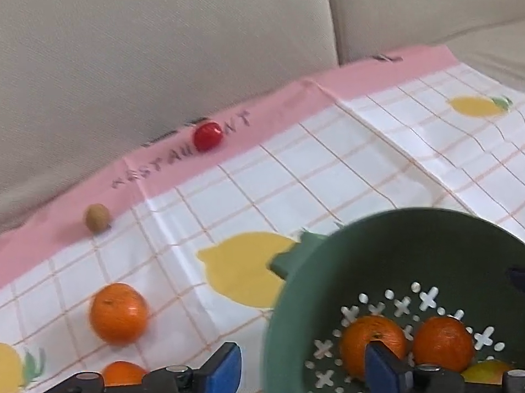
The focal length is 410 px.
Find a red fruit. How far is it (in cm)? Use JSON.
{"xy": [207, 137], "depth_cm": 40.5}
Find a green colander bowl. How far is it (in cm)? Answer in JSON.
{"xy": [438, 249], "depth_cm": 27.0}
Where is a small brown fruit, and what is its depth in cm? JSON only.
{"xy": [98, 217], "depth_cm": 34.8}
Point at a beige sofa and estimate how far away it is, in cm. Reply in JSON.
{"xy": [80, 24], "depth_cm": 34.7}
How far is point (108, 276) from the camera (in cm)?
32.8
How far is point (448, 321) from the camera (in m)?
0.262
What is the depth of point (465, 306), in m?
0.292
